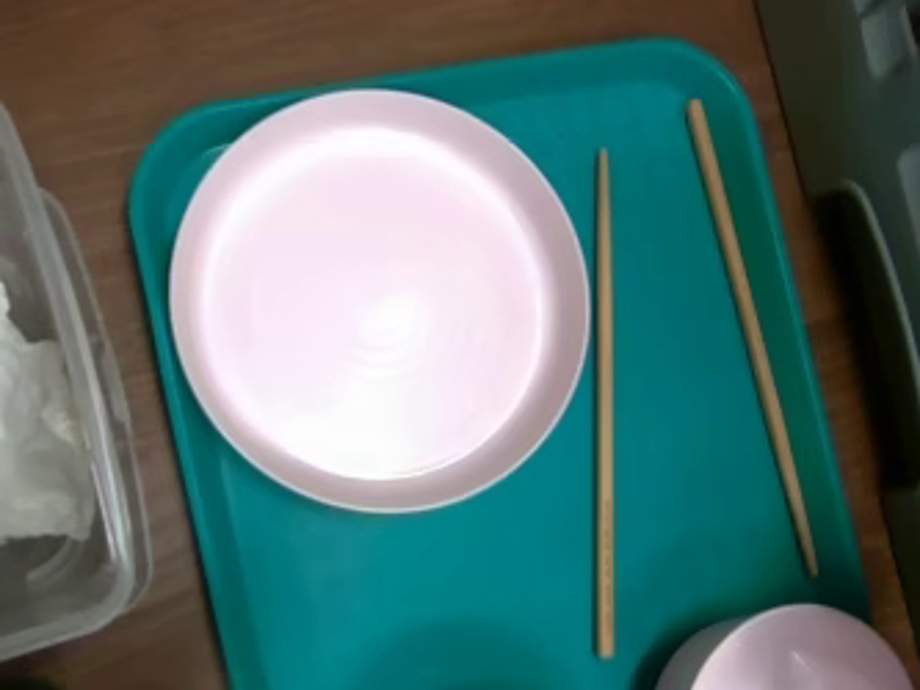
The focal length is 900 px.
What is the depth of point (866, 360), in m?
0.457
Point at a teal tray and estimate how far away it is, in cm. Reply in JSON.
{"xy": [401, 619], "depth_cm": 40.5}
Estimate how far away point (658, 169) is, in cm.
44.0
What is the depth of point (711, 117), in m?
0.445
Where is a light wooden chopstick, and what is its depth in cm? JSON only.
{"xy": [697, 109], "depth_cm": 44.2}
